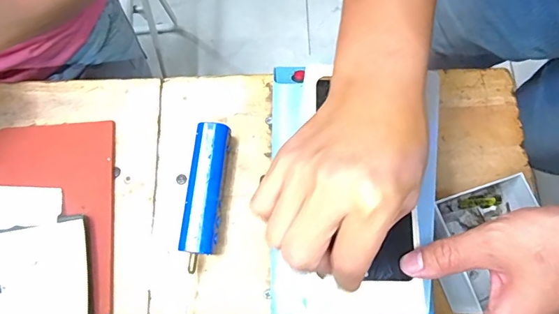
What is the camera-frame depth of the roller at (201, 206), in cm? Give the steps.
Opposite edges: (214, 121), (191, 273)
Real size parallel to the image plane: about 15.4 cm
Size in the image = sqrt((214 - 191)^2 + (273 - 121)^2) = 154 px
Focal length: about 430 px
Distance from the camera = focal length * real size / size in the image = 430 * 15.4 / 154 = 43.0 cm
